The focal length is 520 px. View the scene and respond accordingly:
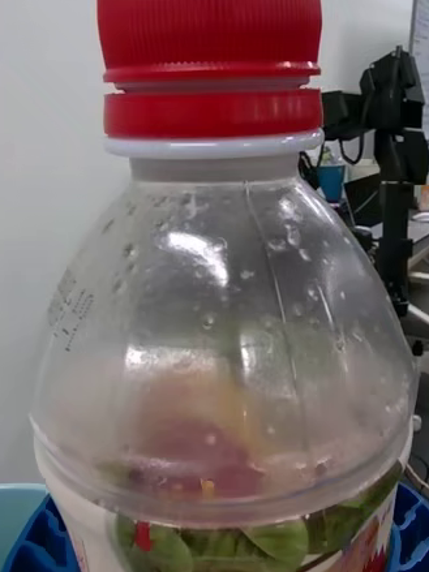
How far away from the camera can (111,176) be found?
170.0 centimetres

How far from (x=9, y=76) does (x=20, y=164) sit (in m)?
0.227

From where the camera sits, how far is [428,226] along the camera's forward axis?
2251mm

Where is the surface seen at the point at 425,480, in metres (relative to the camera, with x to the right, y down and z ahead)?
(0.746, 0.686, 1.744)

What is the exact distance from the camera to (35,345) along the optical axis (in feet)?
5.237

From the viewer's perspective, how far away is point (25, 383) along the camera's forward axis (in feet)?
5.230

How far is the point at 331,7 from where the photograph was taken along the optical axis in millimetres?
2606

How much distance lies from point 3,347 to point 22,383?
145mm

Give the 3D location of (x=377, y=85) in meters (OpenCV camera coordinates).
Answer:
(0.187, -0.230, 0.592)

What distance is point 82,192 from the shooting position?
1.625m

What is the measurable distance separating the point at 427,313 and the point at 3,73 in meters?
1.728

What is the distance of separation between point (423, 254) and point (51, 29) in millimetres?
1449

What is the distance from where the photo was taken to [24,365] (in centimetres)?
157.7

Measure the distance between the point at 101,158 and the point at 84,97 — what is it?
185 mm

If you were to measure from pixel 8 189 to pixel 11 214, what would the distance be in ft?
0.223

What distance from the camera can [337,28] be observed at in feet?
8.783

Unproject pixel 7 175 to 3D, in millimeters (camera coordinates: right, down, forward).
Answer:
(-566, -302, 1429)

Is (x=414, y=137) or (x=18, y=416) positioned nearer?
(x=414, y=137)

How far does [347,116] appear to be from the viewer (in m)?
0.596
